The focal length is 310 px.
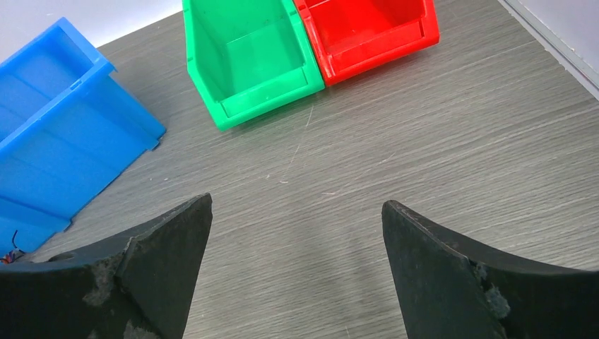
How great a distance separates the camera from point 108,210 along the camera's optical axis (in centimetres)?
34.8

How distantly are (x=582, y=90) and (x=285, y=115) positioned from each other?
0.273 m

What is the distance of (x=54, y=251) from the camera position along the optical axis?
0.342 meters

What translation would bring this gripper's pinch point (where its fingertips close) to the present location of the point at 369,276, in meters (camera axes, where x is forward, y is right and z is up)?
(0.091, 0.057, -0.067)

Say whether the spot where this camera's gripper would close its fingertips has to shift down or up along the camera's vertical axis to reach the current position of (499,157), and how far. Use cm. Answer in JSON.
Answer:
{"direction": "up", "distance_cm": 2.8}

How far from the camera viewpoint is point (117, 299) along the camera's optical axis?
2.94 inches

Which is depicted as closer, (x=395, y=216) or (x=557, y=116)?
(x=395, y=216)

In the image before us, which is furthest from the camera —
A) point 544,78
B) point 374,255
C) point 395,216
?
point 544,78

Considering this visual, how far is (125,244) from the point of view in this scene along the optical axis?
86 mm

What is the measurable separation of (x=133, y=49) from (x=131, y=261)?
53.0cm

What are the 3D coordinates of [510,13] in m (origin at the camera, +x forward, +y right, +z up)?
(0.323, 0.224, 0.169)

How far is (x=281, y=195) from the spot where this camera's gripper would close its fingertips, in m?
0.147

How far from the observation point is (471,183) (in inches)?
9.91

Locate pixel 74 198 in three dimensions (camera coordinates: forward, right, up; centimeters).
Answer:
(34.4, -25.8, -3.2)

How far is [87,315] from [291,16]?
29.0 cm

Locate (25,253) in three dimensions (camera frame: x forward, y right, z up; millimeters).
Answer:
(340, -310, -93)

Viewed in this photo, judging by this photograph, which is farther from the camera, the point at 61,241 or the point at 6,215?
the point at 61,241

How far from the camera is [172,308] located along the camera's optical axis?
107 mm

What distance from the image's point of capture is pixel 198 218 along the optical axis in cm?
13.4

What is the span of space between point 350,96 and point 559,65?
0.194m

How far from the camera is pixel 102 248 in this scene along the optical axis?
83 millimetres

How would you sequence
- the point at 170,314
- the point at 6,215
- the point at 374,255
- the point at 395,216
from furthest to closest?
the point at 6,215
the point at 374,255
the point at 395,216
the point at 170,314

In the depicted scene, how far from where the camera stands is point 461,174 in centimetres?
25.8

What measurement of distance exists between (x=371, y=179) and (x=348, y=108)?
0.285ft

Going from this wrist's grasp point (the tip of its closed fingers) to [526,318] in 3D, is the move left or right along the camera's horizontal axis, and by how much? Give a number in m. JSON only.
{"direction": "right", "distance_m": 0.046}

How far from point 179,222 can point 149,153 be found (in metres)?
0.299

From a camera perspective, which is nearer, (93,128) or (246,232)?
(246,232)
